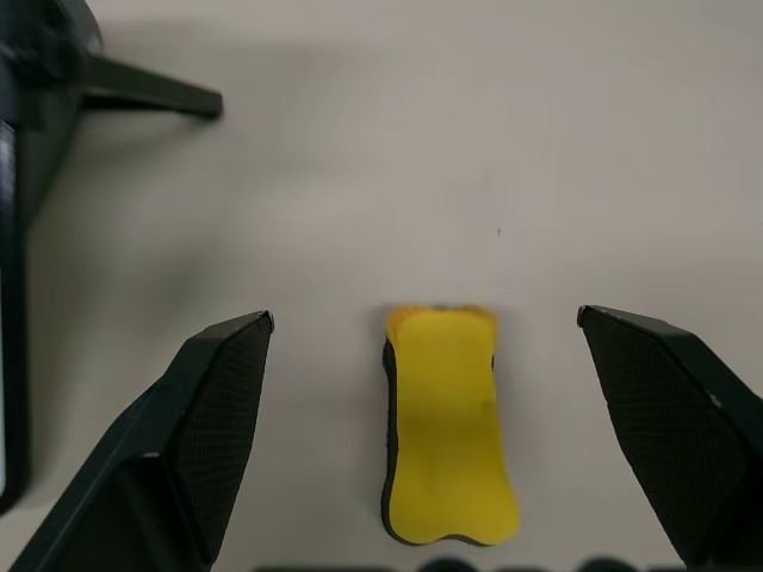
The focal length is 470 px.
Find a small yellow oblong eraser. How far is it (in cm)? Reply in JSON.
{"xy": [447, 420], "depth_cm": 15.0}
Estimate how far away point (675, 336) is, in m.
0.075
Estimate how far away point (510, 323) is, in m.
0.180
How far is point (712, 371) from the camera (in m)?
0.069
